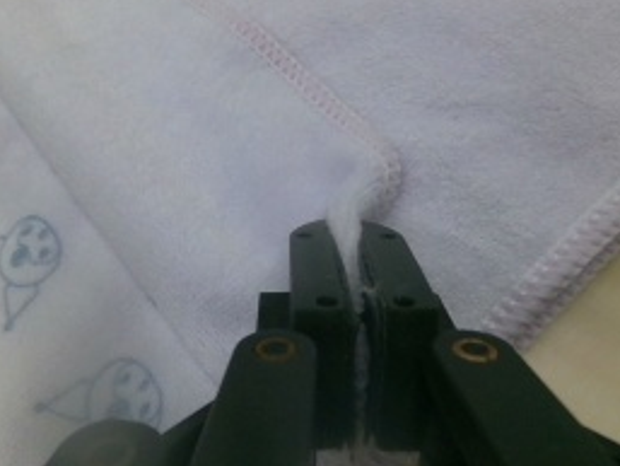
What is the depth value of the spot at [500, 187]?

The depth is 4.5 inches.

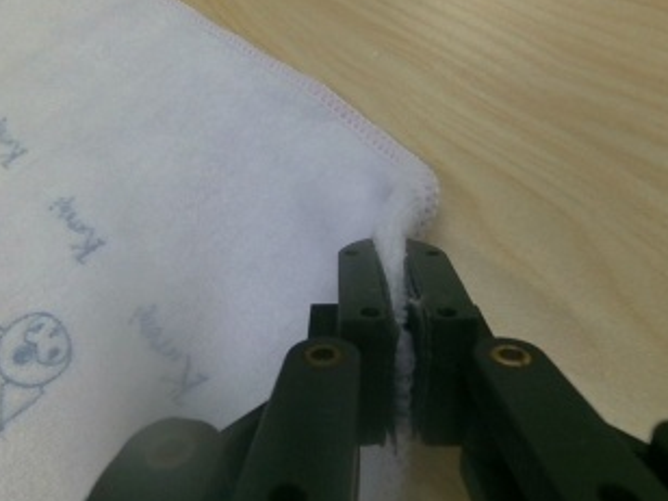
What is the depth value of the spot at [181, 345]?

The depth is 4.5 inches.

